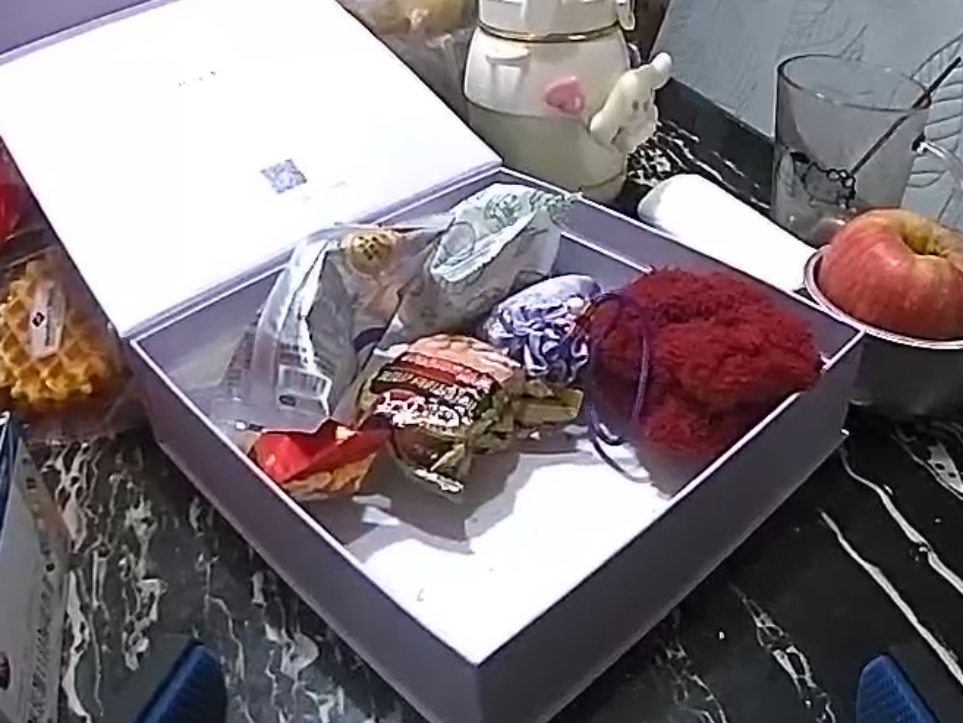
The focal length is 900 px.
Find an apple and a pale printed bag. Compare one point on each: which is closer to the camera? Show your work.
Apple: pixel (905, 274), depth ≈ 35.4 cm
Pale printed bag: pixel (502, 252), depth ≈ 40.4 cm
Compare the depths: 35.4 < 40.4
Closer: apple
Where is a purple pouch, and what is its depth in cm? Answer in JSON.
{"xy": [545, 333], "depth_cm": 37.4}
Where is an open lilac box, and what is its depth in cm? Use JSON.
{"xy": [524, 641], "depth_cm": 25.1}
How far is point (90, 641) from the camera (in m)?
0.307
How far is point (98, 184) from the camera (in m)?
0.393
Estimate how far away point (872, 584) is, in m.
0.328
